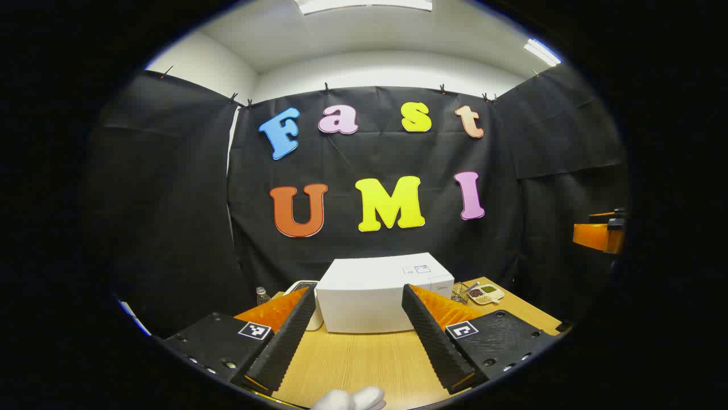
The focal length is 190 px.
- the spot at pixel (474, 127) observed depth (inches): 34
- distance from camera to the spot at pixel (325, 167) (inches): 35
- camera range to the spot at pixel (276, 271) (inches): 32
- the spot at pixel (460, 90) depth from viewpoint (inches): 35
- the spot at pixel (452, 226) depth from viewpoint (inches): 34
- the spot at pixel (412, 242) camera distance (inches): 35
